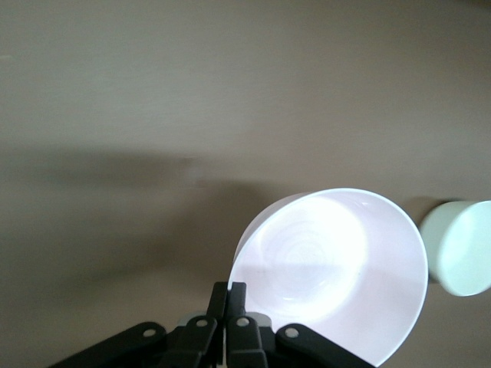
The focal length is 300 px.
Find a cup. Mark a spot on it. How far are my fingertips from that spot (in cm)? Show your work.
Where the fingertips would meet: at (229, 299), depth: about 16.4 cm
Cup: at (456, 229), depth: about 34.6 cm
Ahead = object depth - fingertip depth = 34.6 - 16.4 = 18.2 cm
Right of the fingertips: about 25.5 cm
Down from the fingertips: about -1.3 cm
Total distance = sqrt(ahead^2 + right^2 + down^2) = sqrt(18.2^2 + 25.5^2 + (-1.3)^2) = 31.4 cm
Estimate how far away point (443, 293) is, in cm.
40.1
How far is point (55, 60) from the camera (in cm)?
22.0
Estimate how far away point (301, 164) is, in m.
0.299
